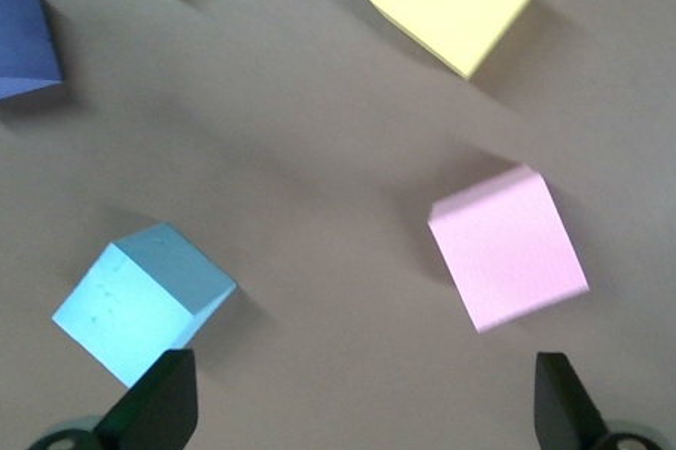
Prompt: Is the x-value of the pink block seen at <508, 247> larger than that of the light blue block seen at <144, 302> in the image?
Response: yes

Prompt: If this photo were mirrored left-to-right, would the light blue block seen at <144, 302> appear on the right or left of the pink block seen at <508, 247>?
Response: right

